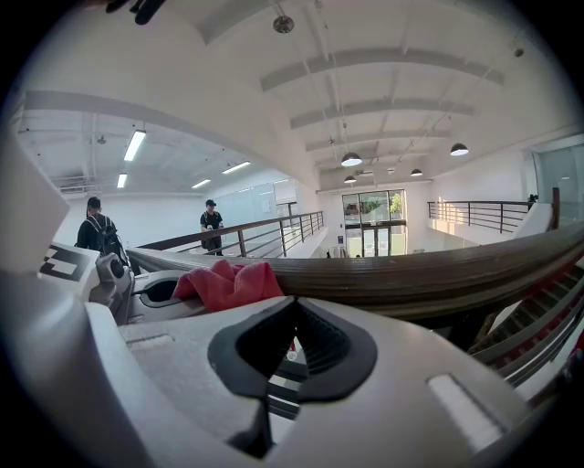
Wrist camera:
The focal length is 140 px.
**How far into the scene is the point at x=341, y=127, counting from the camera? Tell me briefly.**
In camera coordinates, the point at x=341, y=127 has a depth of 11.9 ft.

**How far into the scene is the point at x=398, y=252, counting from the camera? Tell me briefly.**
In camera coordinates, the point at x=398, y=252 has a depth of 22.6 ft.

**How far into the scene is the point at x=236, y=169, counting from the camera? Tell me briefly.**
In camera coordinates, the point at x=236, y=169 has a depth of 17.9 ft.

**How far into the scene is the point at x=312, y=110, counting from the camera? Tell me briefly.**
In camera coordinates, the point at x=312, y=110 has a depth of 9.7 ft.

**How far into the scene is the point at x=234, y=110, counting from the camera? Tell me briefly.**
In camera coordinates, the point at x=234, y=110 has a depth of 4.9 ft.

**How far into the scene is the point at x=354, y=129, counting from the camera? Tell me briefly.**
In camera coordinates, the point at x=354, y=129 has a depth of 12.1 ft.

